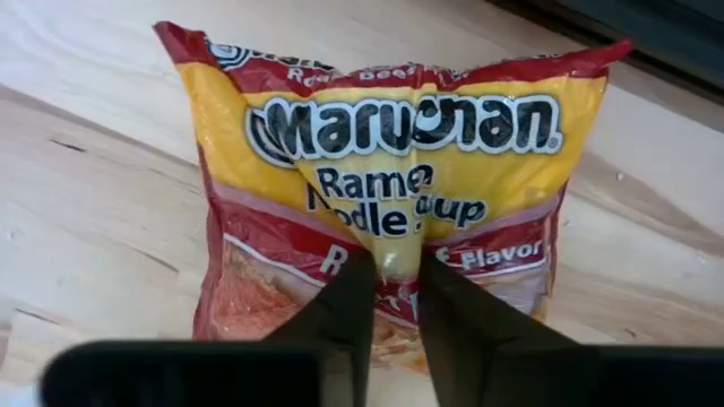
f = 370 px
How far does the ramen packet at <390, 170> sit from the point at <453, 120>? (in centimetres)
1.9 cm

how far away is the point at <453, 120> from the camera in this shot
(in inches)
3.4 in

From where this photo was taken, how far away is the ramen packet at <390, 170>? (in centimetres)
8.8 cm

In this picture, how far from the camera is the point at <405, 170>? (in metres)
0.088 m

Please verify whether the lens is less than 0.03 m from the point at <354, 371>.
no

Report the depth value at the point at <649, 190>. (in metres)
0.137 m

